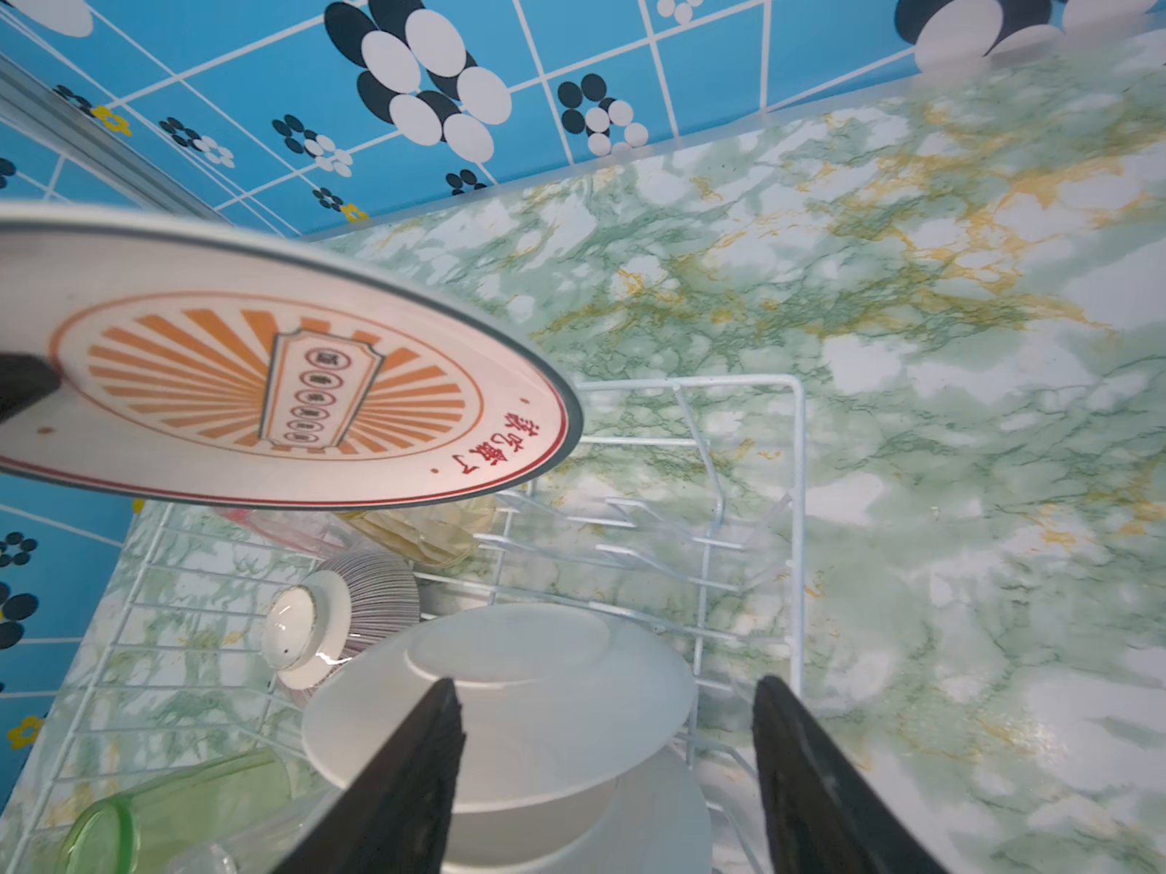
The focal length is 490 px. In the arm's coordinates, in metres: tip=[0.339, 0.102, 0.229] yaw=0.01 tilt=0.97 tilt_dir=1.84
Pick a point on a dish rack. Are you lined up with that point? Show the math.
Dish rack: at (655, 532)
Going straight down, the gripper lands at: (736, 687)
Gap right in the image ≈ -0.042 m
Gap up in the image ≈ 0.087 m
Image right, in the arm's axes = (cos(yaw), sin(yaw)) = (cos(0.01), sin(0.01)) = (1.000, 0.010)
Image up, in the arm's axes = (-sin(yaw), cos(yaw)) = (-0.010, 1.000)
Move = gap right × image right + gap up × image up = -0.042 × (1.000, 0.010) + 0.087 × (-0.010, 1.000) = (-0.043, 0.087) m
Target = tip + move = (0.339, 0.102) + (-0.043, 0.087) = (0.296, 0.189) m
Distance to move = √((-0.043)² + 0.087²) = 0.097 m
Lined up (within 0.02 m)? 0.097 ≥ 0.02, so no
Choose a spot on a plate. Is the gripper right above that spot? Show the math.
Plate: at (271, 377)
Going straight down, the gripper lands at: (736, 687)
Gap right in the image ≈ -0.089 m
Gap up in the image ≈ 0.076 m
Image right, in the arm's axes = (cos(yaw), sin(yaw)) = (cos(0.01), sin(0.01)) = (1.000, 0.010)
Image up, in the arm's axes = (-sin(yaw), cos(yaw)) = (-0.010, 1.000)
Move = gap right × image right + gap up × image up = -0.089 × (1.000, 0.010) + 0.076 × (-0.010, 1.000) = (-0.090, 0.075) m
Target = tip + move = (0.339, 0.102) + (-0.090, 0.075) = (0.249, 0.177) m
Distance to move = √((-0.090)² + 0.075²) = 0.117 m
Lined up (within 0.02 m)? 0.117 ≥ 0.02, so no
